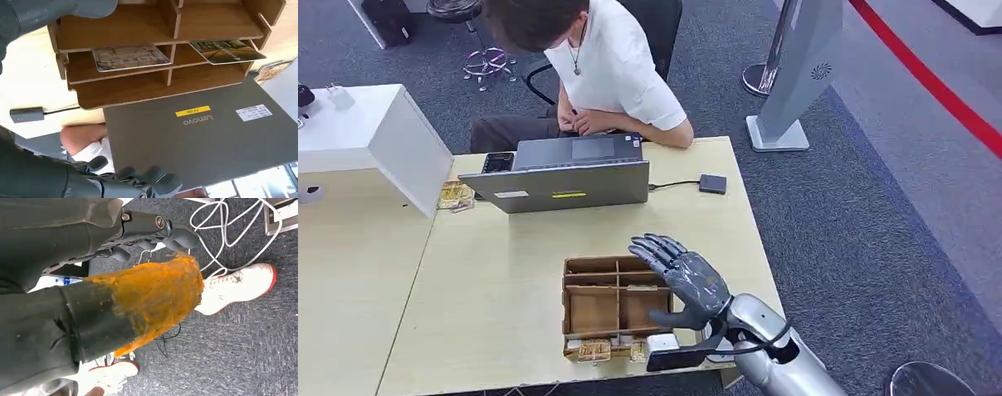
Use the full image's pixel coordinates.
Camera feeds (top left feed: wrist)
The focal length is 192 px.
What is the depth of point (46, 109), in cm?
47.6
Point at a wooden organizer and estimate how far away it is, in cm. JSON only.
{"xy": [162, 84], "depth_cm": 21.2}
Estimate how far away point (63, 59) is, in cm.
16.7
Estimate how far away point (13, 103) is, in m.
0.42
